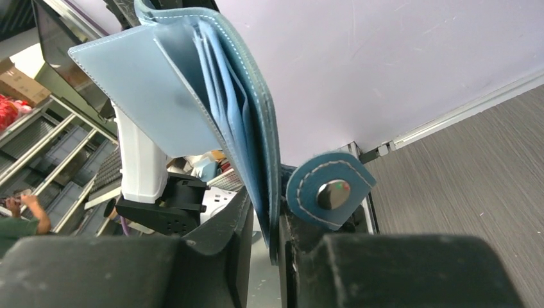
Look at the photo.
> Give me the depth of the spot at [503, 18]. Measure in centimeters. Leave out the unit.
52.6
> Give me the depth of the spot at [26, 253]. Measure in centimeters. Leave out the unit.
3.3
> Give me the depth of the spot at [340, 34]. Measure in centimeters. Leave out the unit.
57.6
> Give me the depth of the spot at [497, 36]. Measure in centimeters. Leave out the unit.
54.8
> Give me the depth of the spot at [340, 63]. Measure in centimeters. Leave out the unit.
61.7
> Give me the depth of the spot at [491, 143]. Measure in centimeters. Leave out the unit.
50.1
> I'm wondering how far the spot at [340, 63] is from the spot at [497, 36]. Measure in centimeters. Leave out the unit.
30.5
